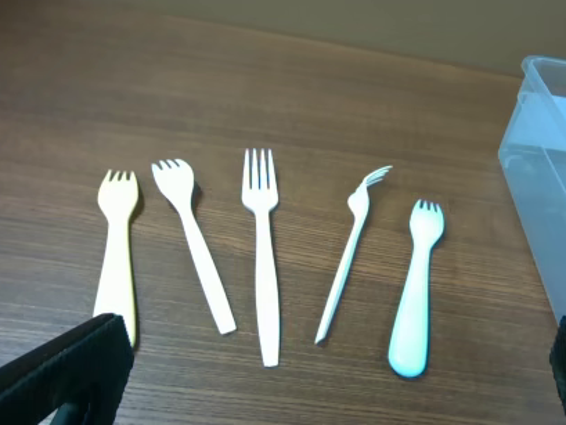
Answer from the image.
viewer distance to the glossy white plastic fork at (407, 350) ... 25.9 centimetres
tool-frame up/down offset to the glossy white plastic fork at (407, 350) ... 13.2 centimetres down
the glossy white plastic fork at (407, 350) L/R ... Right
